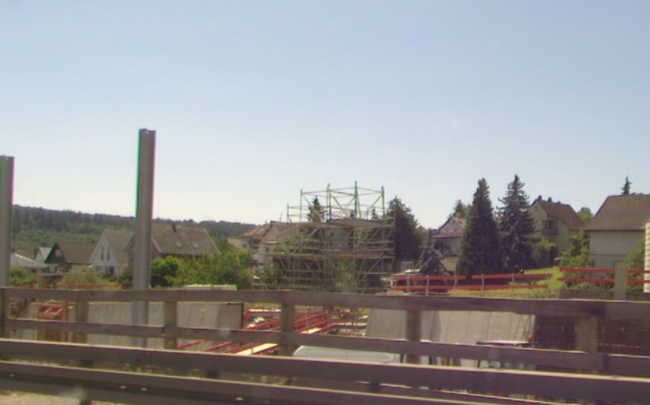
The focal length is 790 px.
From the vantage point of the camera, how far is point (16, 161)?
64.5 feet

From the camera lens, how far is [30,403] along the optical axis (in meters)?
10.5

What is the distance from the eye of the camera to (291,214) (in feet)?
173

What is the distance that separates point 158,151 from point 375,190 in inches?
1391

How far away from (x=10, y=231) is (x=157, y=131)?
5461 millimetres

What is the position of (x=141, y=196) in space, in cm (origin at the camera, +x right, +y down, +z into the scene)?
(-342, -8, 1614)

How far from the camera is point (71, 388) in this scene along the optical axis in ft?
28.4

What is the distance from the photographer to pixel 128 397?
8018 millimetres

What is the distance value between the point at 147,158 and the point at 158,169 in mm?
321

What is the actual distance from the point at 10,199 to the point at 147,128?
5226 millimetres

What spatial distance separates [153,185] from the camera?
53.4ft

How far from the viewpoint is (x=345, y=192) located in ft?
173

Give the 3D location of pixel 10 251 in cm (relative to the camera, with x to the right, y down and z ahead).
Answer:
(-700, 115, 1955)

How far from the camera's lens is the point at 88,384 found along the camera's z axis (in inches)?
340

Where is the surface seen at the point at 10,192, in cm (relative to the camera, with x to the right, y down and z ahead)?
(-697, -12, 1961)

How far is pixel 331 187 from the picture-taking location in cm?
5169
